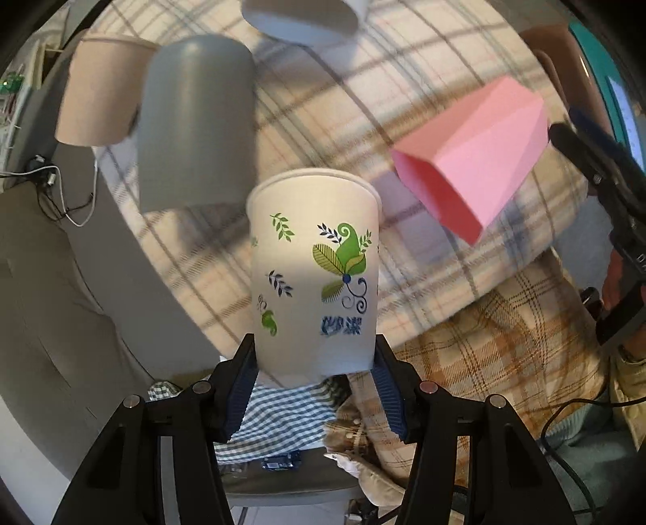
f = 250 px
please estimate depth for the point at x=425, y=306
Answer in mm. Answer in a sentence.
It's roughly 165 mm from the lens.
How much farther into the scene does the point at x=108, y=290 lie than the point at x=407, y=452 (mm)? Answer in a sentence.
The point at x=108, y=290 sits 278 mm further back.
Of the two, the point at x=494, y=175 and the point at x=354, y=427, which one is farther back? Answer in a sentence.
The point at x=354, y=427 is further away.
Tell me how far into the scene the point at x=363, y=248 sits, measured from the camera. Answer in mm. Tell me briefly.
98 mm.
